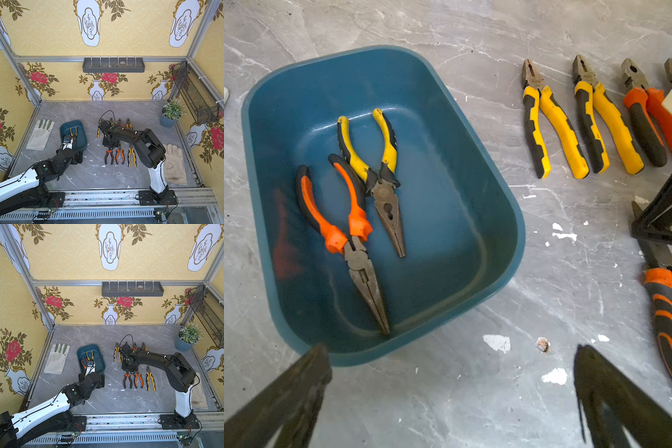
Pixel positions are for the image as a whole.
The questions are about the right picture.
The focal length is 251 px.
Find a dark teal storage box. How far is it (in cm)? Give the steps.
Pixel: (511, 217)
Endpoints: (257, 230), (499, 173)
Size in the image = sqrt((499 - 257)**2 + (230 - 173)**2) = 249 px
True size ~ 16.6 cm
Depth = focal length * true size / size in the image = 251 * 16.6 / 249 = 16.7 cm
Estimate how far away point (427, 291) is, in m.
0.210
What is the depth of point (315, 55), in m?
0.335
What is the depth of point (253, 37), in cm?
34.2
